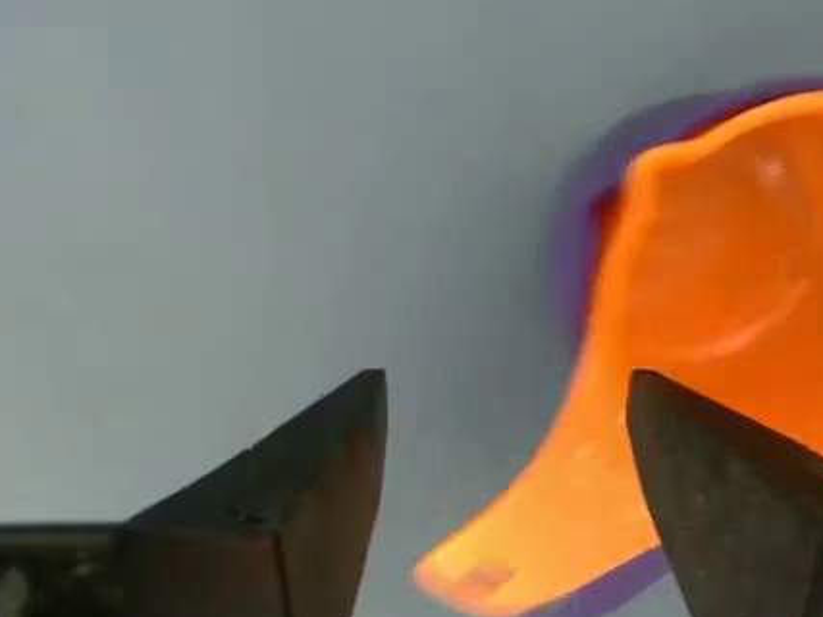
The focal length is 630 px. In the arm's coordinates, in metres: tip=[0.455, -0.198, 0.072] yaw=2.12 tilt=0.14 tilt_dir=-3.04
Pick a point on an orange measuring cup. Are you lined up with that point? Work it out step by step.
Orange measuring cup: pixel (795, 282)
Spot straight below the gripper: (474, 299)
Error right in the picture ≈ 0.087 m
Error up in the picture ≈ 0.006 m
Picture right, in the arm's axes = (cos(yaw), sin(yaw)) = (cos(2.12), sin(2.12)) = (-0.522, 0.853)
Picture up, in the arm's axes = (-sin(yaw), cos(yaw)) = (-0.853, -0.522)
Move = error right * picture right + error up * picture up = 0.087 * (-0.522, 0.853) + 0.006 * (-0.853, -0.522) = (-0.051, 0.071) m
Goal = tip + move = (0.455, -0.198) + (-0.051, 0.071) = (0.404, -0.127) m
Distance to move = sqrt((-0.051)^2 + 0.071^2) = 0.087 m
Lined up (within 0.02 m)? 0.087 >= 0.02, so no
